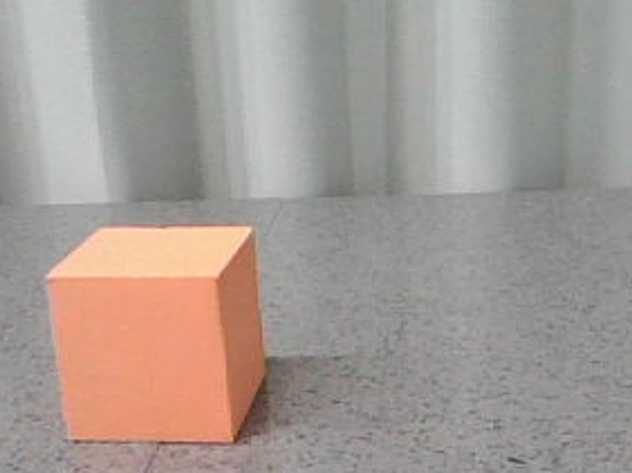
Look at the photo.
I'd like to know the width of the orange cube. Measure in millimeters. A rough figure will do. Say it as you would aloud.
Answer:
eighty millimetres
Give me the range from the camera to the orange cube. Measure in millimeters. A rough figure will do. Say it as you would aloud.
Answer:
three hundred seventy-seven millimetres
